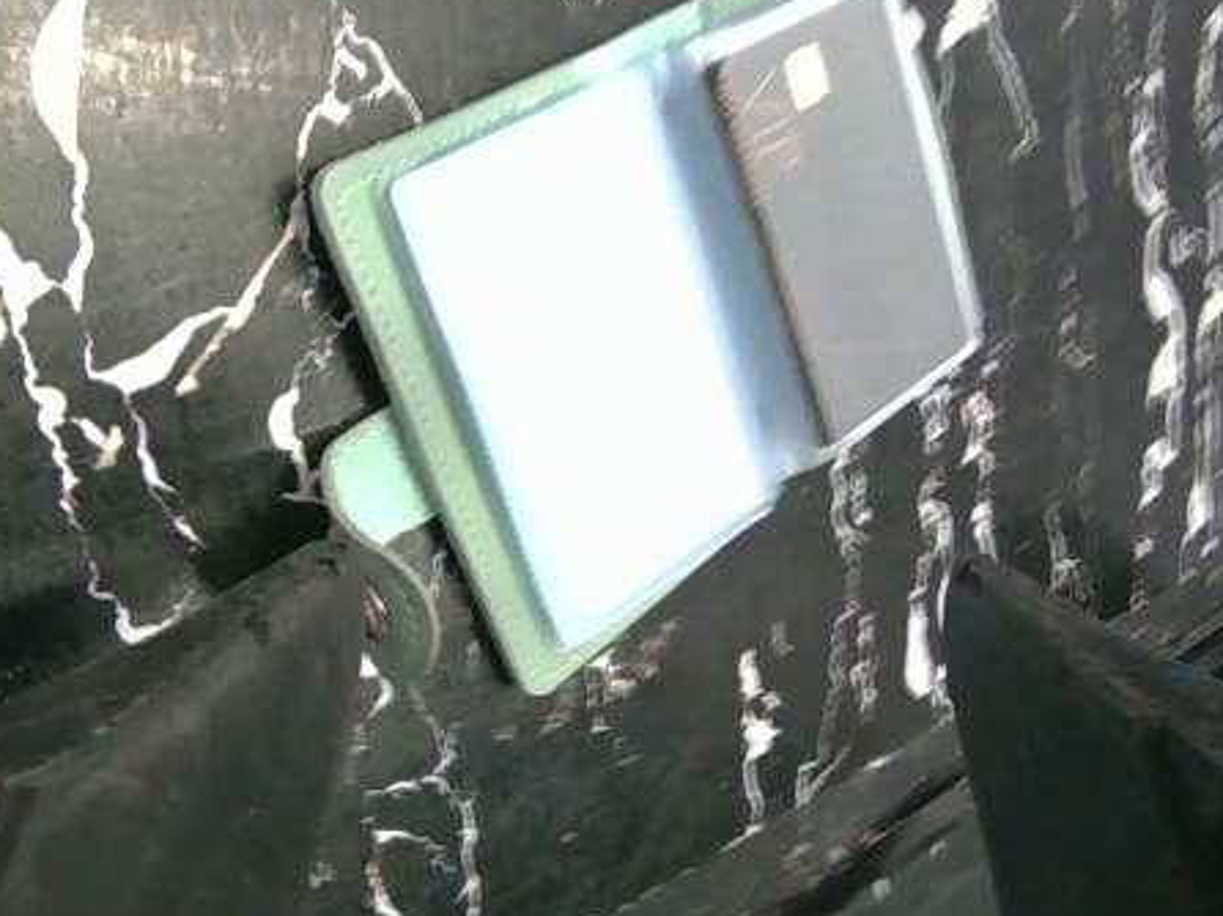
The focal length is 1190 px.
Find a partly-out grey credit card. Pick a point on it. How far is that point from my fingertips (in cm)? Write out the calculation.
Where the fingertips would meet: pixel (647, 575), depth ≈ 14.9 cm
Partly-out grey credit card: pixel (821, 94), depth ≈ 24.5 cm
Ahead = object depth - fingertip depth = 24.5 - 14.9 = 9.6 cm
Right of the fingertips ≈ 3.4 cm
Down from the fingertips ≈ -8.8 cm
Total distance = √(ahead² + right² + down²) = √(9.6² + 3.4² + (-8.8)²) = 13.5 cm
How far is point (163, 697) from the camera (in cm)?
9.4
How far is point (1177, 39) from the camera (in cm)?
39.8
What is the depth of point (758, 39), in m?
0.233
